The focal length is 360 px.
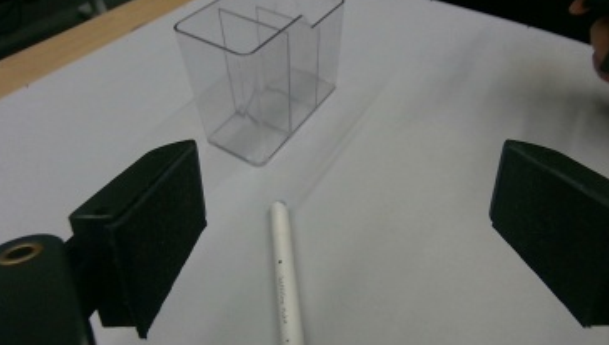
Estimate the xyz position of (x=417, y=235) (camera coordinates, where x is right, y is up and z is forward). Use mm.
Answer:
(79, -44, 248)

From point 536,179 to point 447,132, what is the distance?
0.247 m

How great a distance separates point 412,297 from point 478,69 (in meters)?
0.266

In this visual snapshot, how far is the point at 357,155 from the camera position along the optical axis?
0.297m

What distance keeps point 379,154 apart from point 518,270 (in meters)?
0.131

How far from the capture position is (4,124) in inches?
12.69

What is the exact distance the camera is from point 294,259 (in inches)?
9.40

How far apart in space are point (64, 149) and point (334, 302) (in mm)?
252

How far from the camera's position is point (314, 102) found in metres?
0.321

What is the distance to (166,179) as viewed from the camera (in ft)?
0.260

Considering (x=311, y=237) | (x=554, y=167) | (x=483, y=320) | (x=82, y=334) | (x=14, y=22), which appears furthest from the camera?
(x=14, y=22)

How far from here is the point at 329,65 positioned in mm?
315

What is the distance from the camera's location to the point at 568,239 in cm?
7.2

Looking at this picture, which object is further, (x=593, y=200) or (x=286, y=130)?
(x=286, y=130)

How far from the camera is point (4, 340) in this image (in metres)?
0.047

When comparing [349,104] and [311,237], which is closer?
[311,237]

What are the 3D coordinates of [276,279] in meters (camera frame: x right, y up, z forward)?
(-0.017, -0.066, 0.224)

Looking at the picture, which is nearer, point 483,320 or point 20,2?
point 483,320

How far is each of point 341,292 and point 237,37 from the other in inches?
7.43

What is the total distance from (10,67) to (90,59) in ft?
0.327

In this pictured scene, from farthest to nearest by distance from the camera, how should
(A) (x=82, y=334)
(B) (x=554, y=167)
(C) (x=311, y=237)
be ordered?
(C) (x=311, y=237) > (B) (x=554, y=167) > (A) (x=82, y=334)

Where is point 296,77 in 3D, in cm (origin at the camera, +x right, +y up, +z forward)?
(-0.6, 7.1, 27.1)

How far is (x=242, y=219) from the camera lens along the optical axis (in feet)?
0.850
